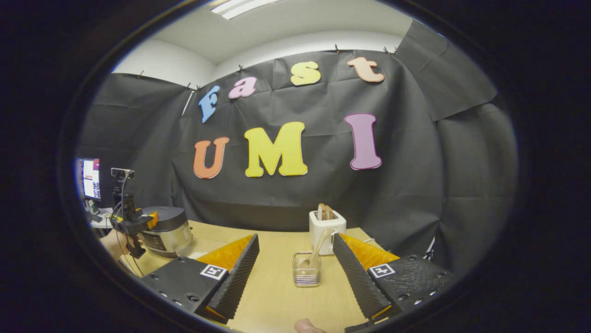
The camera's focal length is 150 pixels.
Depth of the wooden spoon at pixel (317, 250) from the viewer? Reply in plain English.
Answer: The estimated depth of the wooden spoon at pixel (317, 250) from the camera is 15.2 inches.
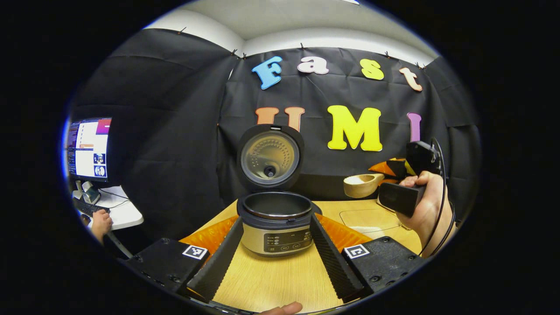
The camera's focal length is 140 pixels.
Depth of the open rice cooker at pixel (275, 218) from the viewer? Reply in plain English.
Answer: The estimated depth of the open rice cooker at pixel (275, 218) from the camera is 10.8 inches.
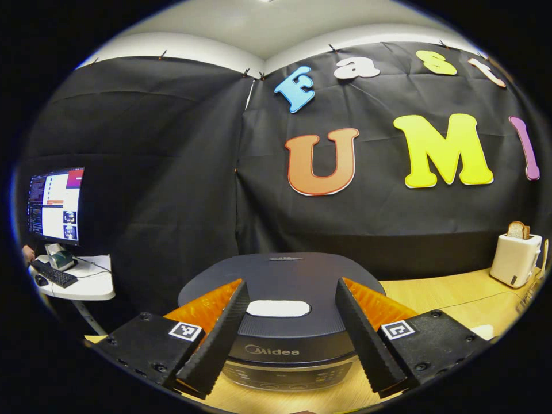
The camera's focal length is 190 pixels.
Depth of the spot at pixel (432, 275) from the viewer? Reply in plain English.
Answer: The estimated depth of the spot at pixel (432, 275) from the camera is 15.5 inches.
